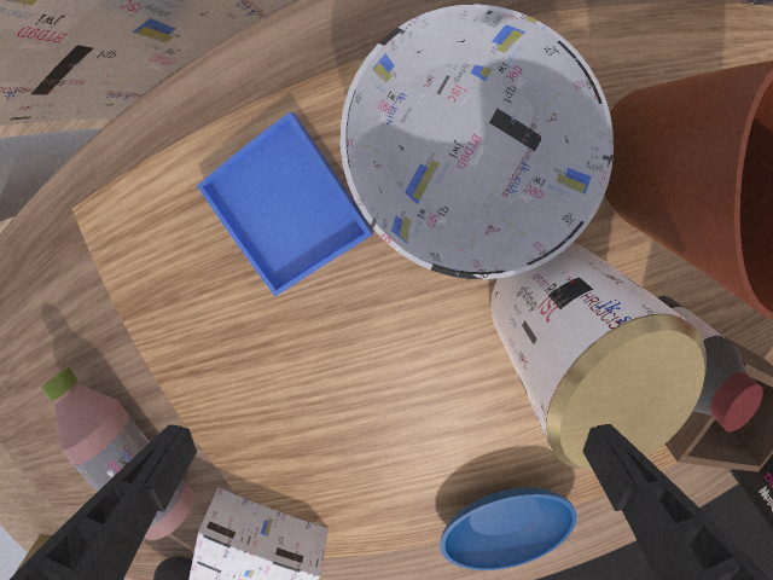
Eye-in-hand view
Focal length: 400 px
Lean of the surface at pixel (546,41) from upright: 3°
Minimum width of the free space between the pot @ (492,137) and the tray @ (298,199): 0.7 inches
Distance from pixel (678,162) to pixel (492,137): 3.8 inches
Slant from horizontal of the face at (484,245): 73°
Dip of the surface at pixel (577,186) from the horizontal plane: 80°
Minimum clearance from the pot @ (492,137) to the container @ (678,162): 0.7 inches
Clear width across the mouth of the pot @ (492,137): 4.4 inches
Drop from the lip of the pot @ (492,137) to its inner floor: 2.0 inches
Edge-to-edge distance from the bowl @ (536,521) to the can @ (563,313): 4.2 inches
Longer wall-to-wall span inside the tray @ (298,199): 2.8 inches
